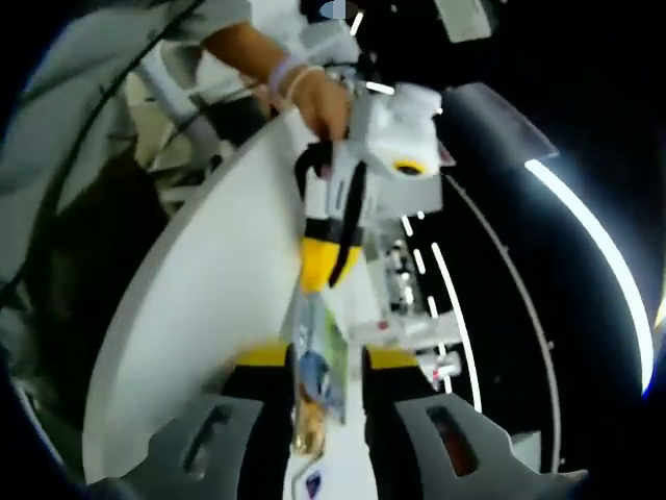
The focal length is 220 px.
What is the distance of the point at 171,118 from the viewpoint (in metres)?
0.23

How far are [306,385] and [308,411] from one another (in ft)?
0.07

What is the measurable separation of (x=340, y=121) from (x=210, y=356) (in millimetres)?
192

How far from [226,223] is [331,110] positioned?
5.55 inches

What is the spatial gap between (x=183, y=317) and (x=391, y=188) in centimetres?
473.0

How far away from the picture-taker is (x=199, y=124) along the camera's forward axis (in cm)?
27.6

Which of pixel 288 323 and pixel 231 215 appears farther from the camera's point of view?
pixel 288 323

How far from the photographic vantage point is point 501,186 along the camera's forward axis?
8.244ft

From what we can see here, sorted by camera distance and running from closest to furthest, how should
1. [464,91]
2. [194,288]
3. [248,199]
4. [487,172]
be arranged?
[194,288] → [248,199] → [464,91] → [487,172]

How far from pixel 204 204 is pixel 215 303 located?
1.84 inches

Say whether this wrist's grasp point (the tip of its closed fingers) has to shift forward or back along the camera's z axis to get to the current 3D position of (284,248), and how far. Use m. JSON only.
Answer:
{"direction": "forward", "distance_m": 0.047}

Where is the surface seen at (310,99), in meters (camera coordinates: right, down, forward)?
(-0.019, -0.148, 0.182)

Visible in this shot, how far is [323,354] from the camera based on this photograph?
186 mm

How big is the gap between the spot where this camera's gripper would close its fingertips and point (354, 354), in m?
0.20

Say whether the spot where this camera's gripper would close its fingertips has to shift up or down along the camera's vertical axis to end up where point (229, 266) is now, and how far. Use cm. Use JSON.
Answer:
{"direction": "up", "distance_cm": 4.7}

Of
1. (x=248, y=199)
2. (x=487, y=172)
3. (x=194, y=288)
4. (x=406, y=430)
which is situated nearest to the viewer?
(x=406, y=430)

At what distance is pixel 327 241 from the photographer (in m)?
0.18

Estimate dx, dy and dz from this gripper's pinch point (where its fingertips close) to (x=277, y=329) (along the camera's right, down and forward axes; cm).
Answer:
(-4.6, -0.3, 0.7)

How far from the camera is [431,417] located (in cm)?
4.9

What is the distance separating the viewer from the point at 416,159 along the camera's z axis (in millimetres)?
154

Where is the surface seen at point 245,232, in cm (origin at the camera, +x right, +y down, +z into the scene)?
(-5.0, -1.0, 12.4)

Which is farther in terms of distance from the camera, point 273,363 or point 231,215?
point 231,215

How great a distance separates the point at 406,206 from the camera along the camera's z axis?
470.4cm

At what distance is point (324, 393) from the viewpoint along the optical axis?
0.16 meters

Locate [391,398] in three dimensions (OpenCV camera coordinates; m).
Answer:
(0.021, 0.051, 0.061)

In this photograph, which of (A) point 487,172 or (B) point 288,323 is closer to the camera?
(B) point 288,323
